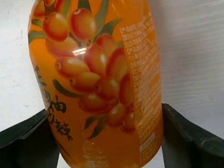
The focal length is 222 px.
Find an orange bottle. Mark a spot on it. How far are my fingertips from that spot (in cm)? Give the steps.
Where the fingertips would meet: pixel (111, 108), depth ≈ 14.9 cm
Orange bottle: pixel (96, 75), depth ≈ 8.6 cm
Ahead = object depth - fingertip depth = 8.6 - 14.9 = -6.3 cm
Right of the fingertips ≈ -0.4 cm
Down from the fingertips ≈ -2.0 cm
Straight-line distance = √(ahead² + right² + down²) = √((-6.3)² + (-0.4)² + (-2.0)²) = 6.6 cm
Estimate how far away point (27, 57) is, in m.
0.170
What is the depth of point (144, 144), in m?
0.107
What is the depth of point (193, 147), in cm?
7.7
